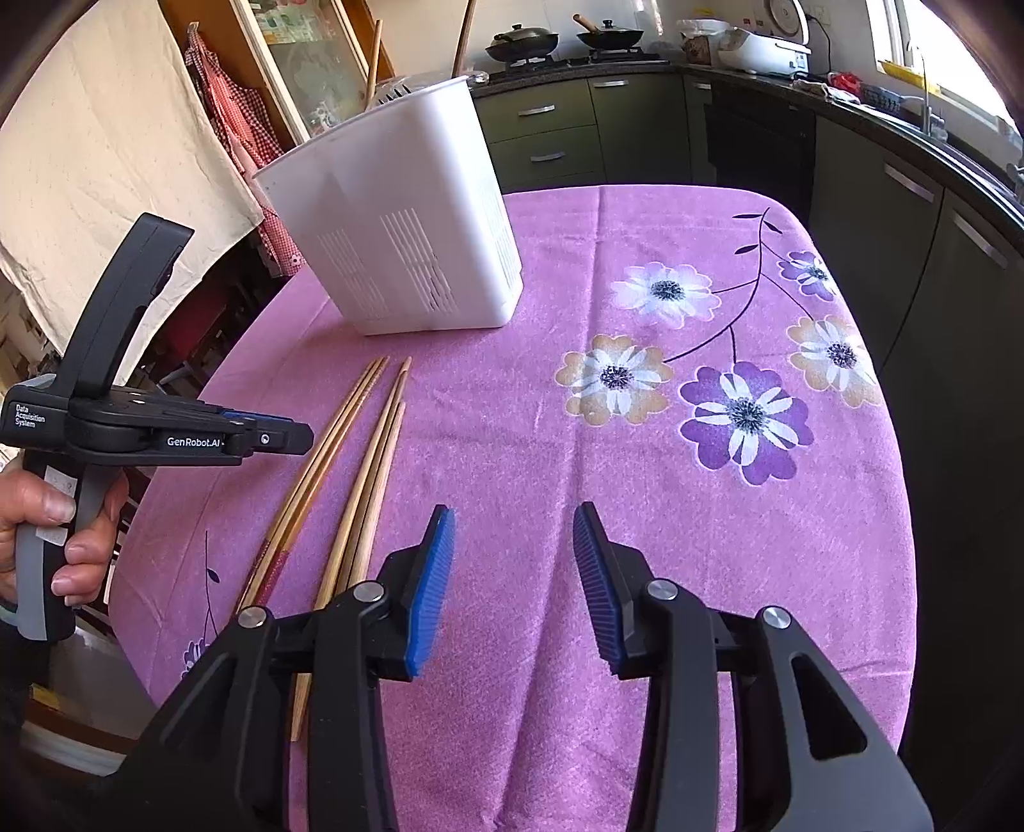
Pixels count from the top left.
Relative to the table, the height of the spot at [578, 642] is 0.0 inches.
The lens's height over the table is 6.3 inches.
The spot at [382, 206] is 4.1 inches above the table.
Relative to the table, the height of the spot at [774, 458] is 0.0 inches.
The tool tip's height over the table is 1.5 inches.
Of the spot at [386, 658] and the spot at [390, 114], the spot at [386, 658] is lower.
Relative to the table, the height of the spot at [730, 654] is 2.8 inches.
